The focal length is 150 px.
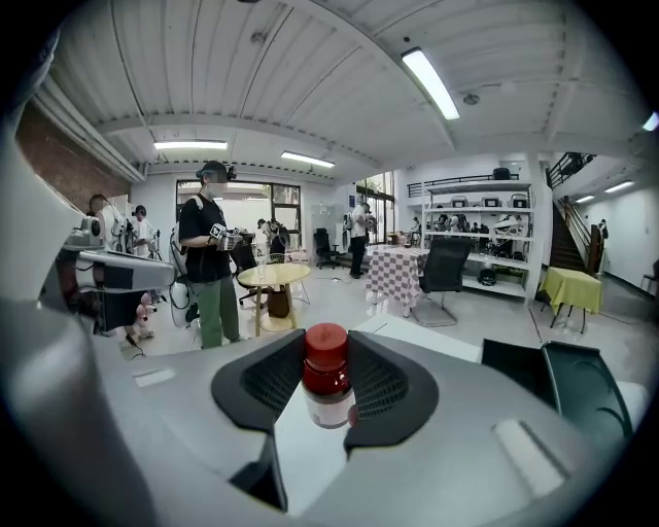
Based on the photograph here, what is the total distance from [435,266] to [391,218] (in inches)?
206.20

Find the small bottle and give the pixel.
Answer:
(327,387)

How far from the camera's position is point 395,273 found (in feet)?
5.91

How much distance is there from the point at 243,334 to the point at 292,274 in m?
1.05

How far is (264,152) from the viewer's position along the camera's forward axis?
3.10 metres

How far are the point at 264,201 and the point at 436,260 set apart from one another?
465.2 centimetres

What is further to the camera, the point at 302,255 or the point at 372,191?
the point at 372,191

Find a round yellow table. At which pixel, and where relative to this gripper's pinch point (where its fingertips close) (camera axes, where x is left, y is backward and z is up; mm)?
(274,274), offset (420, -1107, -77)

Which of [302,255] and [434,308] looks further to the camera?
[302,255]

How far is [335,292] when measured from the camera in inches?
106.35

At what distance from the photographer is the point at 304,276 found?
3.797 feet

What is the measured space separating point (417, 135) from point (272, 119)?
263.1 centimetres

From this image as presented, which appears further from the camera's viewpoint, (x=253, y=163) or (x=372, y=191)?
(x=372, y=191)

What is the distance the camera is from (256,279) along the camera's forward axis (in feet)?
3.58

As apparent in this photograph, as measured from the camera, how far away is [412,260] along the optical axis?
1.59 m

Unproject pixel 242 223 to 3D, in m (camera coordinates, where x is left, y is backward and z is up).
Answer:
(2.498, -4.213, 1.005)

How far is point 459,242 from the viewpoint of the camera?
4.231ft

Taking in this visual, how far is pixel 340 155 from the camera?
3.20 metres

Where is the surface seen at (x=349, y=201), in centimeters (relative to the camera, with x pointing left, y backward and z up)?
(-83.3, -571.0, 216.2)
